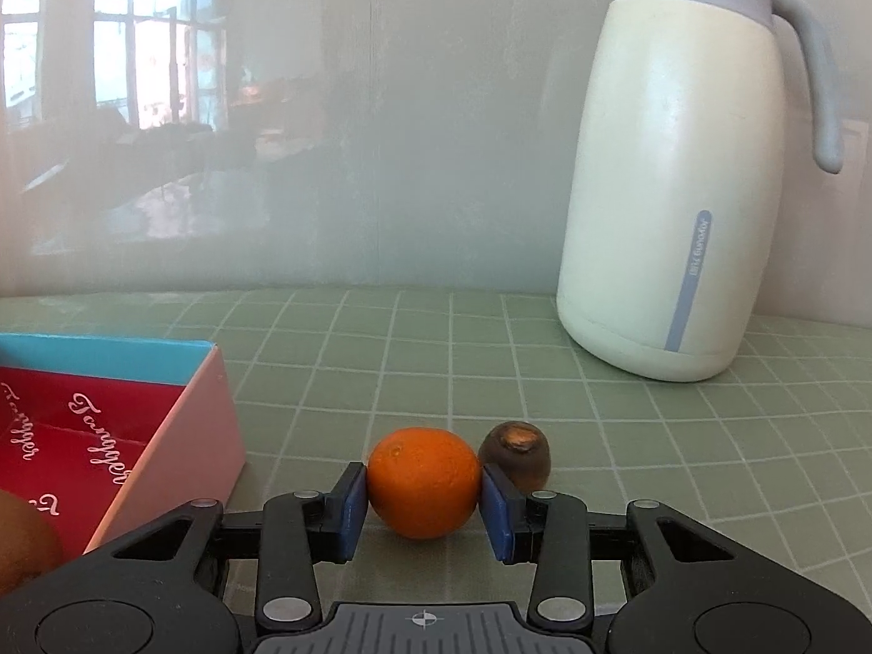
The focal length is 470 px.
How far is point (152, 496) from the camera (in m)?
0.110
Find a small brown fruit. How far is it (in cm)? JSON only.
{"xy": [516, 454], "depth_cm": 16.3}
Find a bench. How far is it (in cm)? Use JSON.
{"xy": [707, 468], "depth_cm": 18.5}
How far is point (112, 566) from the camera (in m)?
0.062
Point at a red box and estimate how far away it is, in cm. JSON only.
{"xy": [82, 424], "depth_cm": 18.6}
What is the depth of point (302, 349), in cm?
26.5
